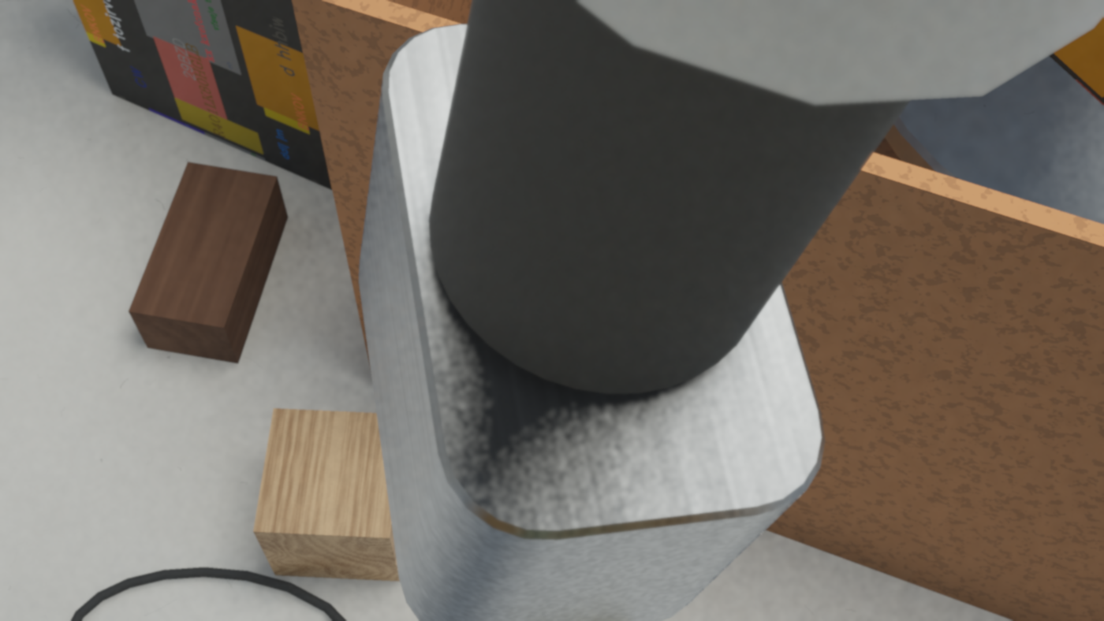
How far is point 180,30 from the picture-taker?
0.509 meters

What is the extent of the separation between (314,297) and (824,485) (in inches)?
8.71

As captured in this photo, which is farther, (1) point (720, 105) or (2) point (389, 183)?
(2) point (389, 183)

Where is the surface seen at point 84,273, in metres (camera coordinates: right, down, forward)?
(-0.193, -0.015, 0.535)

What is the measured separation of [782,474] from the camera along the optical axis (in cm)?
17.6

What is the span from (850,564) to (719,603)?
0.052 metres

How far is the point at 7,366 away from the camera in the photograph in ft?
1.684

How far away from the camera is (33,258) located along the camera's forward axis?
538mm

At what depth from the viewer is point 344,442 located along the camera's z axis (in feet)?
1.478

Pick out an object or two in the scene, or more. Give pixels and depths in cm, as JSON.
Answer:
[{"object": "cube", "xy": [326, 497], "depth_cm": 44.0}]

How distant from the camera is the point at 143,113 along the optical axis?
57.7cm

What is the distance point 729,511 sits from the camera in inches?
6.76

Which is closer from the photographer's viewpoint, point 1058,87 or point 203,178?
point 1058,87

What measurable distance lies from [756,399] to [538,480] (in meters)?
0.034

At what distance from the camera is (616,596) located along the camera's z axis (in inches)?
7.83

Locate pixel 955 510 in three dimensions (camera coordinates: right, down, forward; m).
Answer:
(0.130, 0.064, 0.418)

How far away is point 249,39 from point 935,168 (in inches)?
10.07
